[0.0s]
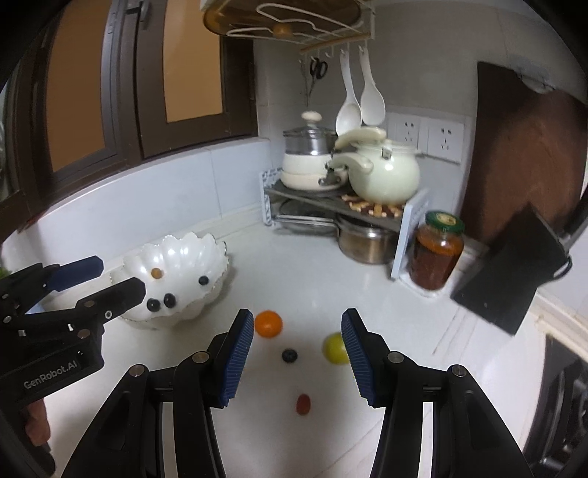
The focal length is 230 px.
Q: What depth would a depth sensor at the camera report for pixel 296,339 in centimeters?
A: 33.5 cm
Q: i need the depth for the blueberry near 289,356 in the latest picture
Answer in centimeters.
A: 29.6 cm
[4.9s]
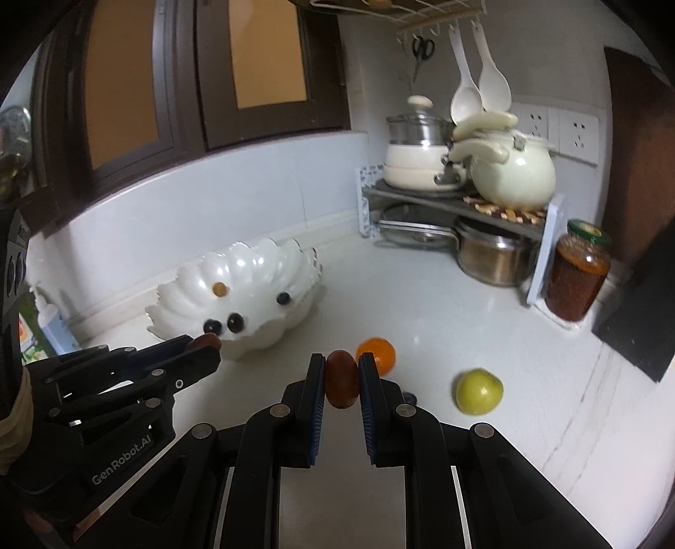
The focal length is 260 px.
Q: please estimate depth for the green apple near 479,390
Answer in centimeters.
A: 19.9 cm
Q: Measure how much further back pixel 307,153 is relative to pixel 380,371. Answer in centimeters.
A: 22.5 cm
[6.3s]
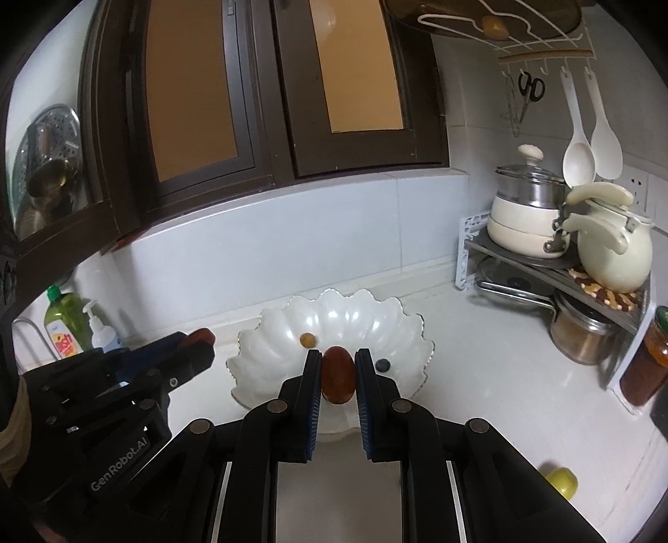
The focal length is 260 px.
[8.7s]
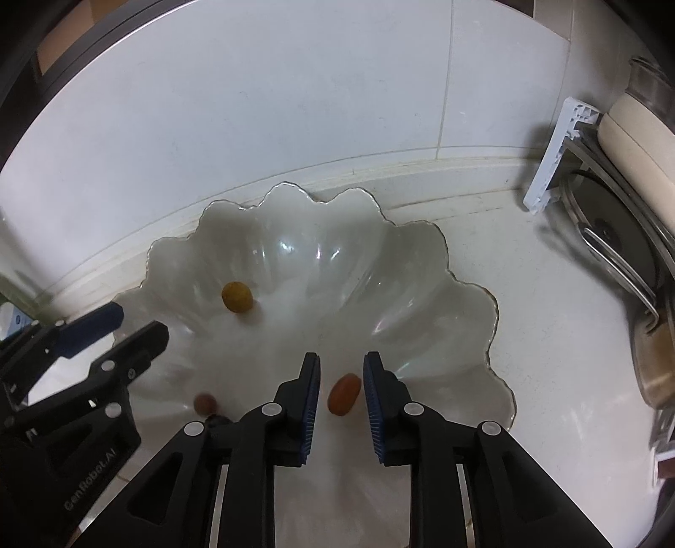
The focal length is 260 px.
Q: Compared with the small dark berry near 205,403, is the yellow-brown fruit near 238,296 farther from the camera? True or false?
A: True
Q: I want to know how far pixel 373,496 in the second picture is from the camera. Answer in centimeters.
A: 16.7 cm
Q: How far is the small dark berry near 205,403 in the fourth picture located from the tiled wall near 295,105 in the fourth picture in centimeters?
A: 24.3 cm
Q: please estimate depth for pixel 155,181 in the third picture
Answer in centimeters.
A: 42.9 cm
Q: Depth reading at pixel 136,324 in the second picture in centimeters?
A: 39.9 cm
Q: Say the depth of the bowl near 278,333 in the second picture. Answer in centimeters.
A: 29.3 cm
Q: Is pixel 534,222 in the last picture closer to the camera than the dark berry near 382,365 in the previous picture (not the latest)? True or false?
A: True
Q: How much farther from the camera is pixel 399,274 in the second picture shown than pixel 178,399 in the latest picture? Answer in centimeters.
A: 29.2 cm
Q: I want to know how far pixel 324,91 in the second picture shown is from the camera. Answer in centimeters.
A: 49.2 cm
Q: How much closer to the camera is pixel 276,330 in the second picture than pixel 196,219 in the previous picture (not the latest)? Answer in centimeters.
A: 8.7 cm
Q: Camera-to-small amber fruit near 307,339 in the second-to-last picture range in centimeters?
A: 41.6 cm
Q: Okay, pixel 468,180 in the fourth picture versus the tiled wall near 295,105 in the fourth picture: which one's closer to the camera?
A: The tiled wall near 295,105 in the fourth picture
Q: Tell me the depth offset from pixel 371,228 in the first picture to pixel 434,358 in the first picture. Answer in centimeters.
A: -15.5 cm
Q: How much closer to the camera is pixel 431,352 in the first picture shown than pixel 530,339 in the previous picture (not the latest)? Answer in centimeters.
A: 6.9 cm
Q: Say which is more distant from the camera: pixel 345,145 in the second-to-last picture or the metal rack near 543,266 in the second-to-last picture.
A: Pixel 345,145 in the second-to-last picture
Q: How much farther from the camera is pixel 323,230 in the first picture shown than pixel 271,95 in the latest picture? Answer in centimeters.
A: 47.6 cm
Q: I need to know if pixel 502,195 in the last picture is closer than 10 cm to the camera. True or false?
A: False
